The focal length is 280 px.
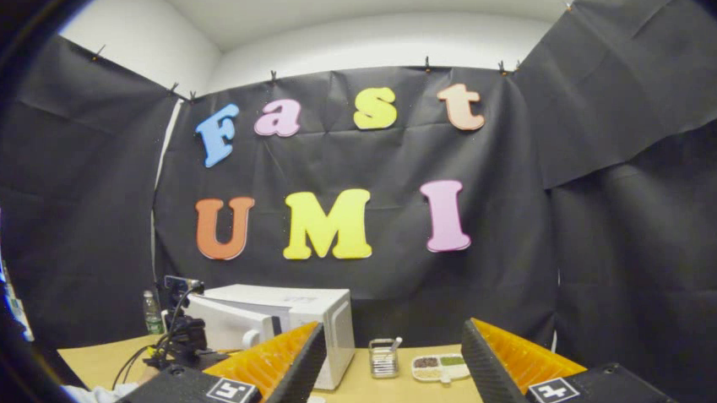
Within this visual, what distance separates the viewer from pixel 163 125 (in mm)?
1129

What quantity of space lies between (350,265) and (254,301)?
0.438 meters

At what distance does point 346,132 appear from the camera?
109.7 centimetres

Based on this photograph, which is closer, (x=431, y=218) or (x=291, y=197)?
(x=431, y=218)

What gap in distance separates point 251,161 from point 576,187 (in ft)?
4.211

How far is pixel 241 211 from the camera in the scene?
105.5cm

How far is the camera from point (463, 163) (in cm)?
97.6

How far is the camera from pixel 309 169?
1079mm

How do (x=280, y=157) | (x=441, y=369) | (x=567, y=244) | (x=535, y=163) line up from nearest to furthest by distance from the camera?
(x=441, y=369) < (x=567, y=244) < (x=535, y=163) < (x=280, y=157)

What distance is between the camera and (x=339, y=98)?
1134mm

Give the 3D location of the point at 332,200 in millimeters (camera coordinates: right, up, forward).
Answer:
(-101, 4, 1034)

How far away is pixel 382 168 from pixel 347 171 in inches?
5.51

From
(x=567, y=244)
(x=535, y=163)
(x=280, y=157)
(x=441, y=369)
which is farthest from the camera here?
(x=280, y=157)

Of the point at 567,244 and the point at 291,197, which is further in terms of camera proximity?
the point at 291,197

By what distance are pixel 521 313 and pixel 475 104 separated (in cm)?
100.5

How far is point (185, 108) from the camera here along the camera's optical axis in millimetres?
1236

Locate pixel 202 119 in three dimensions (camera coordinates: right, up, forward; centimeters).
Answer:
(-83.5, 50.0, 120.8)

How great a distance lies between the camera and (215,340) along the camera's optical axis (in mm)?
520

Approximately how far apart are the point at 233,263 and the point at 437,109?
111.4cm

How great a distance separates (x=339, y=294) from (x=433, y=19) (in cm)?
203.8

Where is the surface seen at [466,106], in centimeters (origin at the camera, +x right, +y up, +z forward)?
(45.6, 47.4, 104.1)

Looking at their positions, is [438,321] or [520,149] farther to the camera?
[520,149]

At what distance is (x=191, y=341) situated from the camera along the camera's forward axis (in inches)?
11.42
